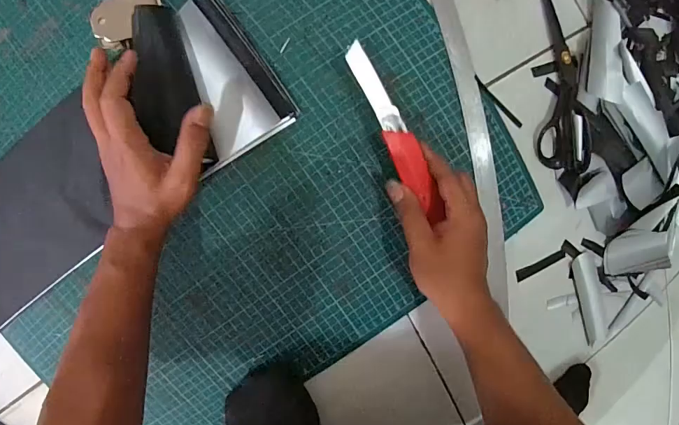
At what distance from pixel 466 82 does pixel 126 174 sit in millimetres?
336

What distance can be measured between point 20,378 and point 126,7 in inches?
17.50

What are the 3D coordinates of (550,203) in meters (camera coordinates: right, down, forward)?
(0.249, -0.019, 0.463)

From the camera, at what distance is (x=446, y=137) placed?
1.406ft

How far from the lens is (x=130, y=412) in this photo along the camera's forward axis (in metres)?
0.28

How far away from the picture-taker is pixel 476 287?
350mm

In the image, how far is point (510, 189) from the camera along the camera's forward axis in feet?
1.47

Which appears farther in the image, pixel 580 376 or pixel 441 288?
pixel 580 376

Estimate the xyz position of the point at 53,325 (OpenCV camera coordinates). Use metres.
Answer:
(-0.313, 0.119, 0.386)

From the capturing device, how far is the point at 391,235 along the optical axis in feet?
1.43

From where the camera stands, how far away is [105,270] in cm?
30.1

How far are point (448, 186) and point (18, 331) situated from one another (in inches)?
18.97

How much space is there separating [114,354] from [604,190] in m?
0.56

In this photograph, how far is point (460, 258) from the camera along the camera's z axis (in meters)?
0.35

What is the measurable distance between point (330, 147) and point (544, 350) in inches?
14.70

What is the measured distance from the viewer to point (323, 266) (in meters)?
0.43

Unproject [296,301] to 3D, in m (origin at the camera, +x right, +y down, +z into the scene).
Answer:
(-0.044, 0.090, 0.427)

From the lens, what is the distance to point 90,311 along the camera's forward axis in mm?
284

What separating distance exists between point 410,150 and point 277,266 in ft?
0.56
